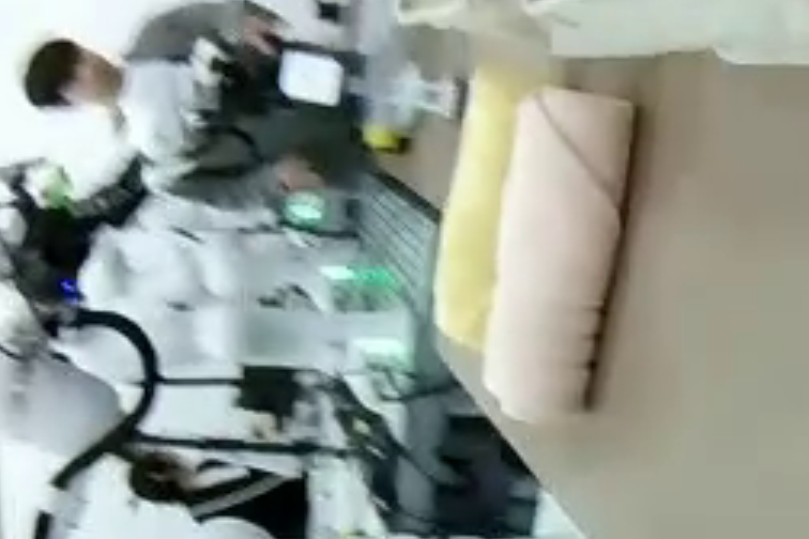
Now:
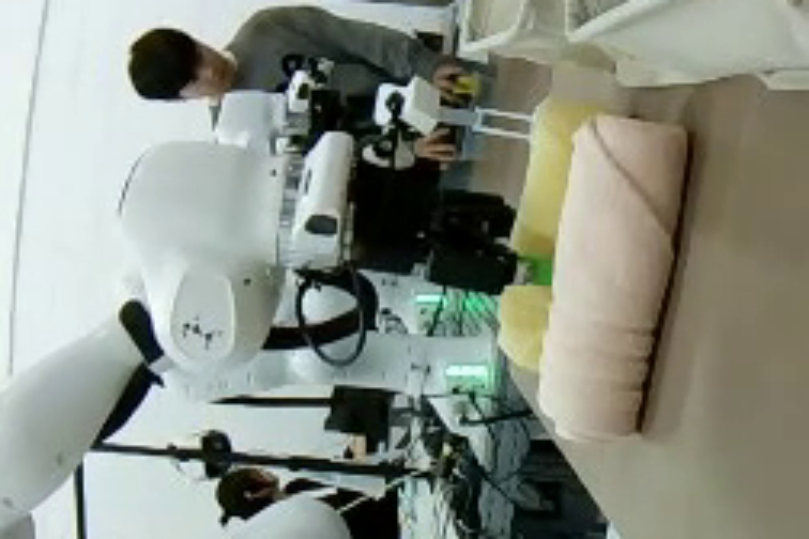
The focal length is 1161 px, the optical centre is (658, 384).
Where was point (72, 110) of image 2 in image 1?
out of view
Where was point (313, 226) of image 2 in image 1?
moved
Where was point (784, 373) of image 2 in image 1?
[751, 353]
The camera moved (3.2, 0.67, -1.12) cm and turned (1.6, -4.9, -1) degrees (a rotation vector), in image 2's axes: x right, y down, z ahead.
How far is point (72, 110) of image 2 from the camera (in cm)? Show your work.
Match in image 1: out of view, so can't triangulate
Depth by eye ≈ 445.1 cm
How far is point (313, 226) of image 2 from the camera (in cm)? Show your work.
Match in image 1: it moved, so can't triangulate
Depth by eye ≈ 80.1 cm
